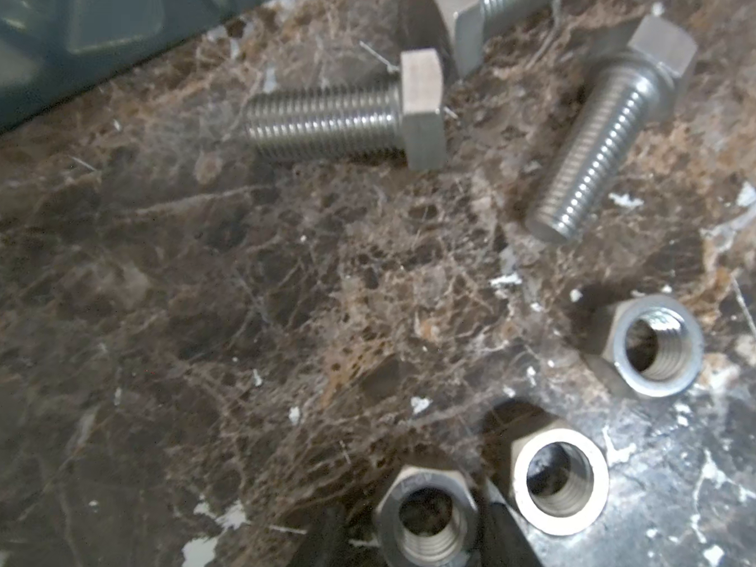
Operator: In the image, is the silver nut at <645, 336> down or up with respect to the screw at <641, 52>? Format: JSON
Robot: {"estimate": "down"}
Operator: is the robot's hand on the left or right of the screw at <641, 52> in this shot? Format: JSON
Robot: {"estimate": "left"}
Operator: Seen in this image, does the gripper lie left or right of the silver nut at <645, 336>? Format: JSON
Robot: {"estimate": "left"}
Operator: If the gripper travels 4 centimeters the way it's pointing, do its fingertips pass the point level with the silver nut at <645, 336>? Format: JSON
Robot: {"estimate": true}
